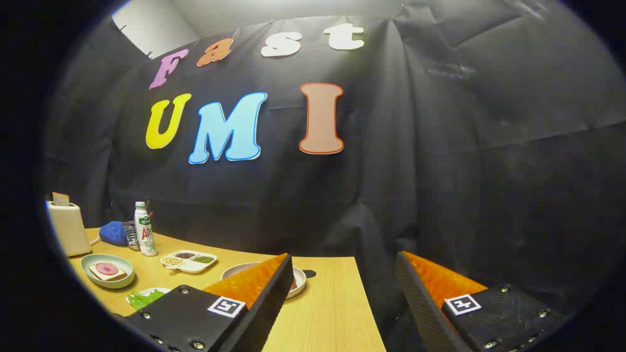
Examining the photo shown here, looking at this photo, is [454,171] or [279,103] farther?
[279,103]

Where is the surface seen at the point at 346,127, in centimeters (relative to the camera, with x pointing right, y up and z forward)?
(10.4, 18.1, 64.3)

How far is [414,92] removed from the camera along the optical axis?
0.562 m

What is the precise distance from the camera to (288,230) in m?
0.628

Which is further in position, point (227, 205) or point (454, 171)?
point (227, 205)

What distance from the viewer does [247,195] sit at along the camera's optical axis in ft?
2.136

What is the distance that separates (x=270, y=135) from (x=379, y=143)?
0.357m

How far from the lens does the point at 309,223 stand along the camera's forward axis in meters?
0.624

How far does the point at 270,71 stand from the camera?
27.25 inches

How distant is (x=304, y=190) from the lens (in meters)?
0.634

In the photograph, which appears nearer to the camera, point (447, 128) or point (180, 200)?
point (447, 128)

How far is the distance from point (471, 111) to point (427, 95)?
15.7cm

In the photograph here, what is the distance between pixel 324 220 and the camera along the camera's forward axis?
620mm

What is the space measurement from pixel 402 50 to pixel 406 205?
62.5 centimetres

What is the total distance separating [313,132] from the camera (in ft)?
2.116

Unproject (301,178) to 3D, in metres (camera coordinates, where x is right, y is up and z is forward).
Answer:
(-0.036, -0.008, 0.638)

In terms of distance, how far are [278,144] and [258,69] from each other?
15.10 inches

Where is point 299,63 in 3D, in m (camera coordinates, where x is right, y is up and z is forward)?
(-0.069, 0.488, 0.679)

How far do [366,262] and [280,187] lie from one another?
14.79 inches

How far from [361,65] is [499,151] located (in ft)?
1.968

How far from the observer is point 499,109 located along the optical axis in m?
0.413
